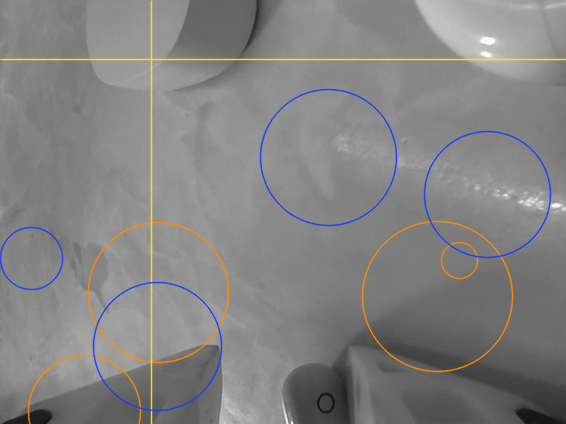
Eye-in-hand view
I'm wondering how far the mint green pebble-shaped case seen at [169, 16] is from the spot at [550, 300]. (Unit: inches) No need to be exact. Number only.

4

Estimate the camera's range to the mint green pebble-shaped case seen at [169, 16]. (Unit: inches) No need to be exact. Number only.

4

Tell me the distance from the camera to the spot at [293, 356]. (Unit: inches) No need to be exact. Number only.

4

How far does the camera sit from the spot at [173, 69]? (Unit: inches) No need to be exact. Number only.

4

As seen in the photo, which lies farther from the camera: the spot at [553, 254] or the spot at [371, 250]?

spot at [371, 250]

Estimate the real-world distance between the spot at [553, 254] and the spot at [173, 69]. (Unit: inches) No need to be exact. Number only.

4

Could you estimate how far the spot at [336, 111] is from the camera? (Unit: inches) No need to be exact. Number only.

4

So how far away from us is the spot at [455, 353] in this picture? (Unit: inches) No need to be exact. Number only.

3

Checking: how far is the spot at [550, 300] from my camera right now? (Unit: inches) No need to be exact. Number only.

3

